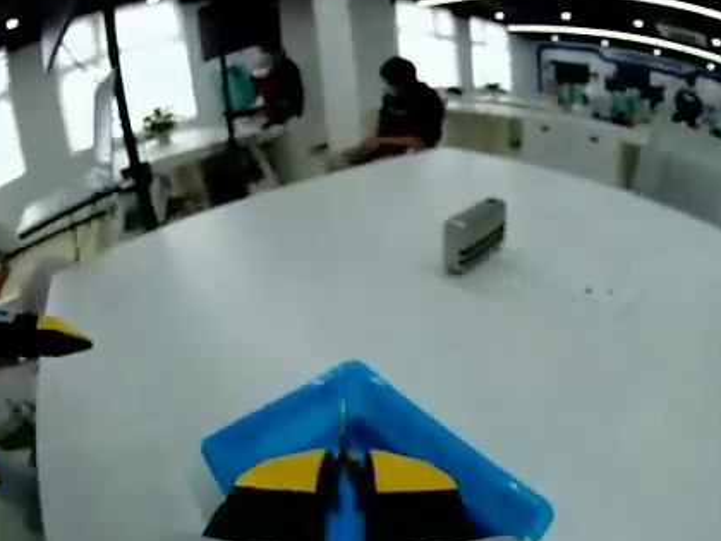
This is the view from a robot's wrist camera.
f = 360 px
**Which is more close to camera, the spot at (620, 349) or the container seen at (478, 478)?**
The container seen at (478, 478)

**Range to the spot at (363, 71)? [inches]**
134.1 inches

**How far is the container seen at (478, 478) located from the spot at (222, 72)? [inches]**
76.5 inches

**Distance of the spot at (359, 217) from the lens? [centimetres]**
63.2 centimetres

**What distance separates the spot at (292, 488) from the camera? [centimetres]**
7.5 centimetres

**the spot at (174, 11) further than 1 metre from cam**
Yes

